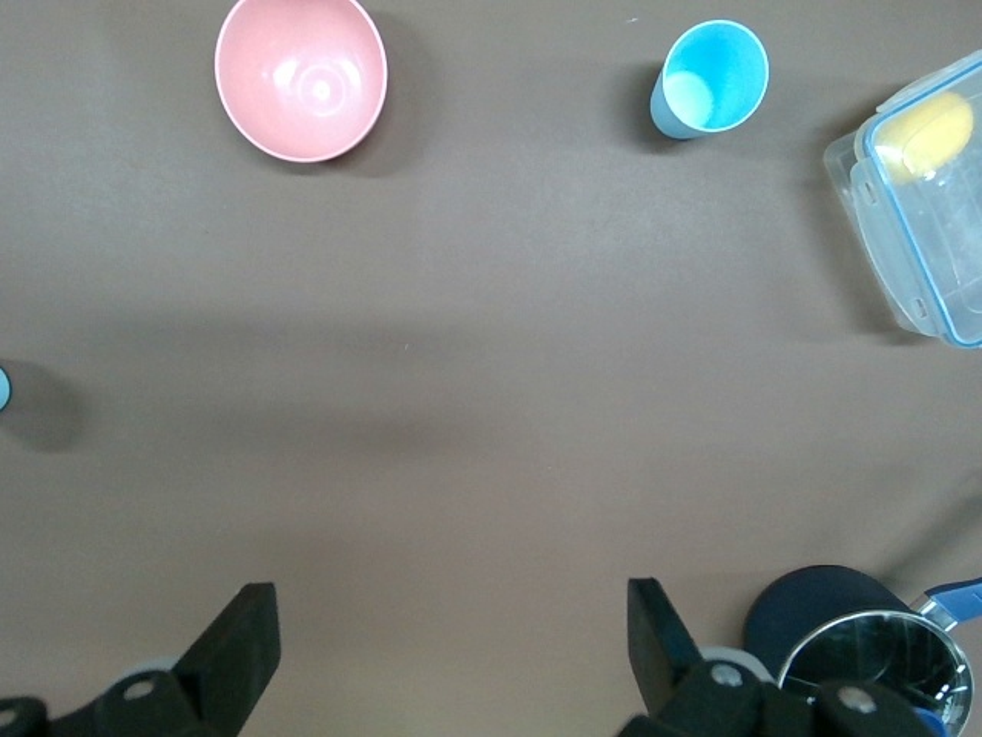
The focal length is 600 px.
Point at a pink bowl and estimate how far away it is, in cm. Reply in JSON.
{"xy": [301, 72], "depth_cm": 48.8}
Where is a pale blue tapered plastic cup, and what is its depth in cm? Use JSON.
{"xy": [711, 85], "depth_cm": 48.7}
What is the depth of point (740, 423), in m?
0.56
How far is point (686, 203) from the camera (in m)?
0.52
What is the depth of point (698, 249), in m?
0.53
